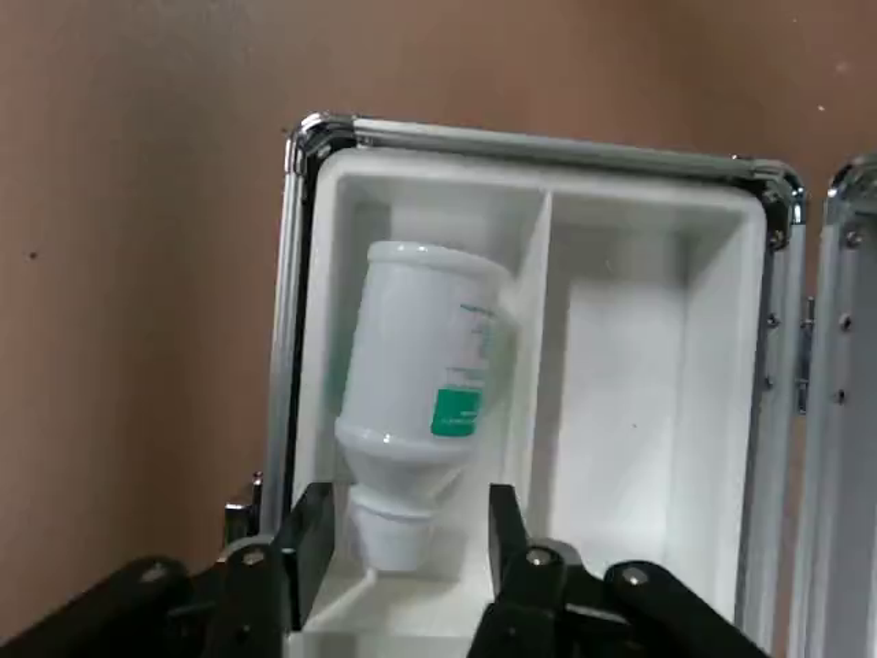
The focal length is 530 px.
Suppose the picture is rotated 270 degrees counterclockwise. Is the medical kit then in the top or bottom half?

Bottom.

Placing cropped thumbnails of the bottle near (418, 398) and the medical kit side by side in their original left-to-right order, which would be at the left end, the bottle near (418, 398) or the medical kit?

The bottle.

